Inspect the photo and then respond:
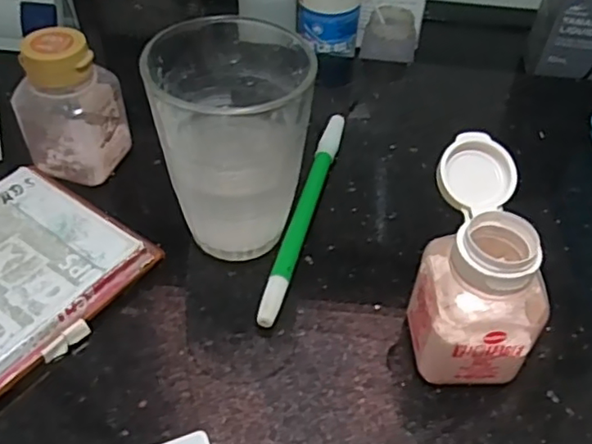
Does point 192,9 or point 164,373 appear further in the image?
point 192,9

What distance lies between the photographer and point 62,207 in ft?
0.931

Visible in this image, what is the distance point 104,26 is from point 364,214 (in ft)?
0.854

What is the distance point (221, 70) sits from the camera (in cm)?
26.6

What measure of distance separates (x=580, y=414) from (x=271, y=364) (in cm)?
12.4

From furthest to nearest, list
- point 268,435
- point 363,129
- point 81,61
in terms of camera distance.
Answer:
point 363,129, point 81,61, point 268,435

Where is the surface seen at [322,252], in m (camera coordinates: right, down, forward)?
(0.013, 0.015, 0.290)

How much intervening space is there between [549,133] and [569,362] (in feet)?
0.516

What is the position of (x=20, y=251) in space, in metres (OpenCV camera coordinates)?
(-0.121, 0.013, 0.265)

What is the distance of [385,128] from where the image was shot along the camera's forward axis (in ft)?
1.178

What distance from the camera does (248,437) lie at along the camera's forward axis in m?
0.225

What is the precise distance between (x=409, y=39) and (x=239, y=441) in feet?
0.962

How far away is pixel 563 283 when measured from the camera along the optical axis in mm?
279

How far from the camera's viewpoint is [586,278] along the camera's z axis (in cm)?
28.4

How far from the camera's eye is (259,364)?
0.246 metres

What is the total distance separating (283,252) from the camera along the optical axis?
27.8 centimetres

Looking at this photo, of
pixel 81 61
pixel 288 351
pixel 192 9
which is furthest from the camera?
pixel 192 9

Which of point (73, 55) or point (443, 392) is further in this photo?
point (73, 55)

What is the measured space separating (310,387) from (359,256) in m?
0.075

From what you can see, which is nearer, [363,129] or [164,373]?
[164,373]

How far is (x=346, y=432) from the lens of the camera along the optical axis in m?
0.229

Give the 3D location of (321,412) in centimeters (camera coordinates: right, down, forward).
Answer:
(1.0, 7.4, 23.3)

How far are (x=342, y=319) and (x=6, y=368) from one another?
5.34 inches
